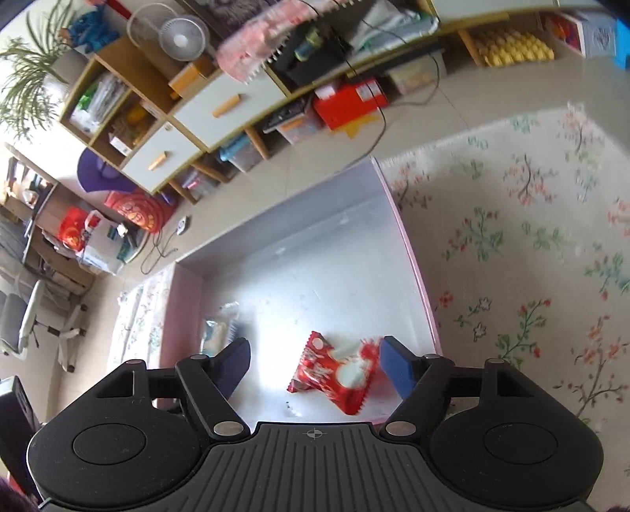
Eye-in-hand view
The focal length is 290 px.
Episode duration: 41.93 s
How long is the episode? The episode lasts 41.93 s.
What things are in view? Gripper, open box, packets, floral cloth, cabinet, plant, fan, office chair
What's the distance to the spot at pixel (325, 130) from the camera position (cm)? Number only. 97.3
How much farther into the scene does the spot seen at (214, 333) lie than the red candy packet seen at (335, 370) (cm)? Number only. 9.0
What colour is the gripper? Mostly black
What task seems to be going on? Moving packets into or out of a box
